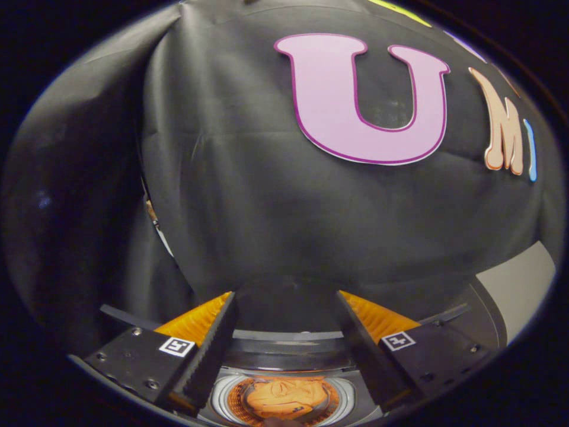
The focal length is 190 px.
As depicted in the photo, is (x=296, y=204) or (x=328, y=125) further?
(x=296, y=204)

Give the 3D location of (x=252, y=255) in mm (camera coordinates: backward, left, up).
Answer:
(-345, 60, -89)

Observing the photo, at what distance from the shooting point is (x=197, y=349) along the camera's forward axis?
0.06 metres

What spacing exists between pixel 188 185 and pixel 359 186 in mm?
266

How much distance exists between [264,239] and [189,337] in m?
0.26

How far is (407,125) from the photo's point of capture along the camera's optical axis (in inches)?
8.74

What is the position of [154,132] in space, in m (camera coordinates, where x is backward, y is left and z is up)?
(-0.222, 0.197, 0.144)

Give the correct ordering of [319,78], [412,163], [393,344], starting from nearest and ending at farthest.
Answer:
[393,344], [319,78], [412,163]

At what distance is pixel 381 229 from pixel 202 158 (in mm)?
325

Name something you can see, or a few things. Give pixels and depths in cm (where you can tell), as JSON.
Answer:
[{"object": "wall", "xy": [271, 201], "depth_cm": 31.4}, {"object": "clothes", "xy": [285, 398]}, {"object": "washer", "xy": [288, 350]}]

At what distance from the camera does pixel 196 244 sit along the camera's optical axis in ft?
1.02

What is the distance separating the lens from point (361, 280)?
0.35 m

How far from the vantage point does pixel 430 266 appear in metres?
0.32

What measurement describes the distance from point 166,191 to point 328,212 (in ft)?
0.89

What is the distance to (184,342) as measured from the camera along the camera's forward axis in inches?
2.49

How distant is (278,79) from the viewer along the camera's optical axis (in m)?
0.22

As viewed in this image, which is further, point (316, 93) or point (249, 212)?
point (249, 212)

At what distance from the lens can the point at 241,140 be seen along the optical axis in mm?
269
